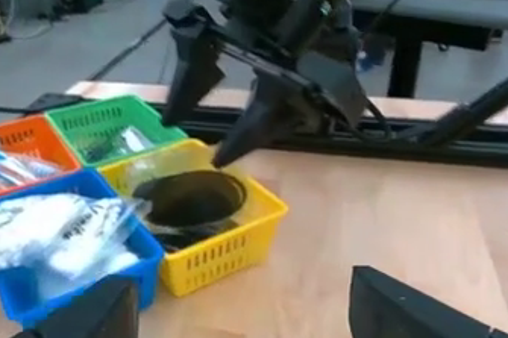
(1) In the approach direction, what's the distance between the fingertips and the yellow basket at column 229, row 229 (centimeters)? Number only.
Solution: 26.7
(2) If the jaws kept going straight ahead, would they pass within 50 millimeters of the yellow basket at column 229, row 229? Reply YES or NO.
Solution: NO
